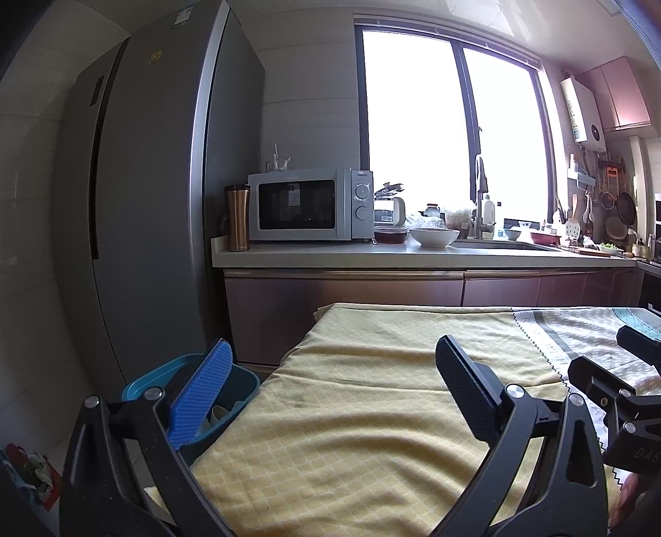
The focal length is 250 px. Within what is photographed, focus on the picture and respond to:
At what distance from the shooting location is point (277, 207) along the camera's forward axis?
0.861 metres

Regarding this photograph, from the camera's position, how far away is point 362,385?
0.267 metres

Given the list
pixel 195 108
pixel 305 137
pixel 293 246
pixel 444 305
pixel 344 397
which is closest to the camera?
pixel 344 397

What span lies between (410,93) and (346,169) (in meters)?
0.877

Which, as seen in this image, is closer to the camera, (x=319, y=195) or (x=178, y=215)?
(x=178, y=215)

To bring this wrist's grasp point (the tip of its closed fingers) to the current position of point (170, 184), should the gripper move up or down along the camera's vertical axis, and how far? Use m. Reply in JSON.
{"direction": "up", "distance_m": 0.261}

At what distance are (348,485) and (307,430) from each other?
69 millimetres

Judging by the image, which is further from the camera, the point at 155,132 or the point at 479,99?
the point at 479,99

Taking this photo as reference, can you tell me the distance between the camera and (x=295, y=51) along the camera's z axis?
1.019m

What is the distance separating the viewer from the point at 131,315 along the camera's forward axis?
2.129ft

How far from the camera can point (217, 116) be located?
654 mm

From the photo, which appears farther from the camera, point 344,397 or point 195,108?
point 195,108

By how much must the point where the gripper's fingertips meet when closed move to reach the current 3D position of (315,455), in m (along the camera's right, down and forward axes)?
(-0.015, 0.121, 0.038)

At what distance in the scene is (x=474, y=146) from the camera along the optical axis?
1211mm

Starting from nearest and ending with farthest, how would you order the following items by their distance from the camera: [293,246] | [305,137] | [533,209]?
1. [293,246]
2. [305,137]
3. [533,209]

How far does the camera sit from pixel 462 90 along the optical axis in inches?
44.54

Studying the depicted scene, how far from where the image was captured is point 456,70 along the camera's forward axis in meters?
1.105

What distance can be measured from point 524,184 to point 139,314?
210.2cm

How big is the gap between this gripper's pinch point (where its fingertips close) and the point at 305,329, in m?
0.623

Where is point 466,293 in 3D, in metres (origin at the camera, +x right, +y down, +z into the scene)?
(0.401, 0.080, 0.689)

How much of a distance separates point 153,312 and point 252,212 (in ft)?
1.590

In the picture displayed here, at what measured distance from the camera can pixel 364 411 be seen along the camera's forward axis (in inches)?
8.64

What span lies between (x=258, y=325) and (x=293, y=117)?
1004 millimetres

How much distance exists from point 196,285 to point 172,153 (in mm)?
375

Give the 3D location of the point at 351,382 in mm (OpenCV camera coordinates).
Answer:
(22, 133, 273)

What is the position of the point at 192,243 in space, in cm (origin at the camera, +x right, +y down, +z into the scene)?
(-37.5, -6.3, 60.5)

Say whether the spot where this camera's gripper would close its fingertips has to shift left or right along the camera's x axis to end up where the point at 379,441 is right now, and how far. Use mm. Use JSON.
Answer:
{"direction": "right", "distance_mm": 41}
